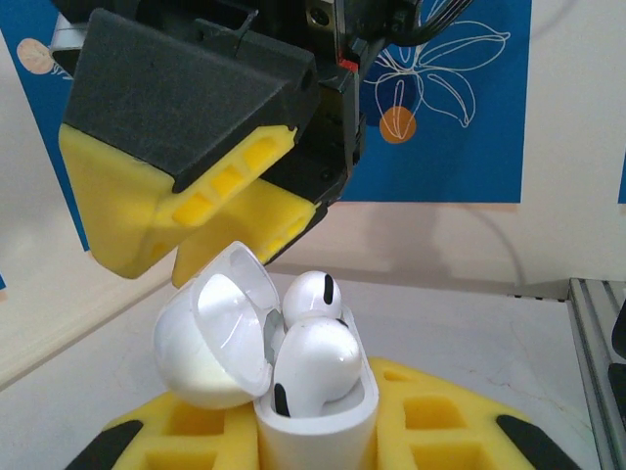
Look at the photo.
The white charging case at (320, 421) has a depth from the camera of 59 mm.
Of point (367, 200) and point (577, 316), the more distant from the viewpoint is point (367, 200).
Point (517, 47) is at a depth of 530 mm.
In camera coordinates, point (483, 305) has a depth of 575 mm.
Relative to the camera, point (299, 60) is deeper than point (221, 287) by 22 mm.
The camera sees point (331, 215) at a depth of 759 mm.
